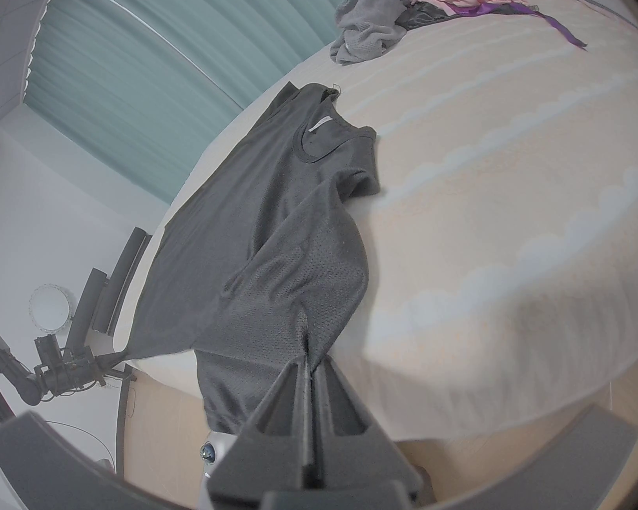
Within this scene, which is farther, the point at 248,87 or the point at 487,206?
the point at 248,87

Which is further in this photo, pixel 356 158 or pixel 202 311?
pixel 202 311

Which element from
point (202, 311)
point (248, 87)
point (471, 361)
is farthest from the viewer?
point (248, 87)

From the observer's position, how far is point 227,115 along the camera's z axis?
4.555 feet

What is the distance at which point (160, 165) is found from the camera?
68.49 inches

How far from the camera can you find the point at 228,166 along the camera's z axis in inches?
14.61

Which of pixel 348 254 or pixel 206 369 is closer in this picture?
pixel 348 254

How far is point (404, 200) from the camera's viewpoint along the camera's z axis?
0.118m

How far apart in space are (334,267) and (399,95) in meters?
0.202

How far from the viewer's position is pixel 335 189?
0.126 m

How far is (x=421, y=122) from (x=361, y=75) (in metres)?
0.209

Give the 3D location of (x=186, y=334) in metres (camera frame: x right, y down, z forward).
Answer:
(-0.149, 0.091, 0.194)

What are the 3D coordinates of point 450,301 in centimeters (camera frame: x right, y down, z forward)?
(5.8, 2.1, 8.1)

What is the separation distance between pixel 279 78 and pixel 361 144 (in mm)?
1627

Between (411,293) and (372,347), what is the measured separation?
32mm

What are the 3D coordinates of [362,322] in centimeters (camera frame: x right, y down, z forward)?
(2.2, 3.4, 9.8)

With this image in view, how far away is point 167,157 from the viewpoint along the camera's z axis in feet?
5.480

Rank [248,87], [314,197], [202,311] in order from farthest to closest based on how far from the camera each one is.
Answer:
[248,87]
[202,311]
[314,197]

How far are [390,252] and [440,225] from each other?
30 millimetres

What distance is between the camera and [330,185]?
126 millimetres

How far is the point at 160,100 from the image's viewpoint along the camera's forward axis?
1166mm

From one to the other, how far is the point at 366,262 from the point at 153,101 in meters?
2.241

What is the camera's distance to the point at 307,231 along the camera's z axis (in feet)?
0.411
